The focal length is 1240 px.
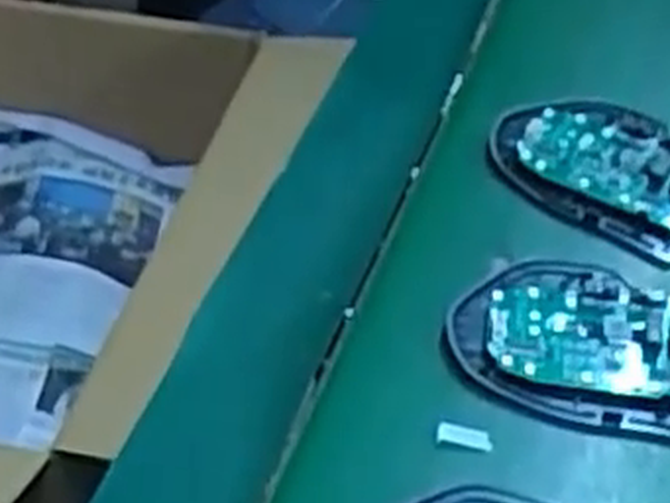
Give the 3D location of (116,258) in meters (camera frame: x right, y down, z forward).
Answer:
(-0.154, 0.005, 0.870)

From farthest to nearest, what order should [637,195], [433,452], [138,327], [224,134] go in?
[224,134]
[138,327]
[637,195]
[433,452]

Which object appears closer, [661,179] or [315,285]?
[315,285]

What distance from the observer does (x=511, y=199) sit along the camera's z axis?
1.664ft

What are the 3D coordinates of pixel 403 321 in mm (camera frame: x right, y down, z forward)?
(25, 26, 460)

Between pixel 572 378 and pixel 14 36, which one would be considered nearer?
pixel 572 378

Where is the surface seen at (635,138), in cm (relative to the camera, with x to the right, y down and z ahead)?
(12.3, -4.6, 51.5)

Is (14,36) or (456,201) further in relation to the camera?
(14,36)

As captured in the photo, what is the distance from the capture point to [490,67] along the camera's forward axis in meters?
0.582

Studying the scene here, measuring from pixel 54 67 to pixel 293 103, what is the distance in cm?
19.1

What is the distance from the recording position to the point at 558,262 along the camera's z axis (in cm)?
47.3

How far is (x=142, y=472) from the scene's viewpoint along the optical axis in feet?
1.311

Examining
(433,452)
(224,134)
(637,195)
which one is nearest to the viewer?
(433,452)

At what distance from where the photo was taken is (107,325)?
0.821 metres

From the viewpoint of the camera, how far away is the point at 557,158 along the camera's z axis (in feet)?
1.689

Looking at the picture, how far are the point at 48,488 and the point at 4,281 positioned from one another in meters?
0.320

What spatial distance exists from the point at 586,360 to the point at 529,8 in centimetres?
25.1

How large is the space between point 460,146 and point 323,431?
15.9 cm

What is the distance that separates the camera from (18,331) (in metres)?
0.806

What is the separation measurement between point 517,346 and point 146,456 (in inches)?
5.28

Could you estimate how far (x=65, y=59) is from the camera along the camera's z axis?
0.906m

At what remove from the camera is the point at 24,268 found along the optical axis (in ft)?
2.824

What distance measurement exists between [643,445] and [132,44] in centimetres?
55.9
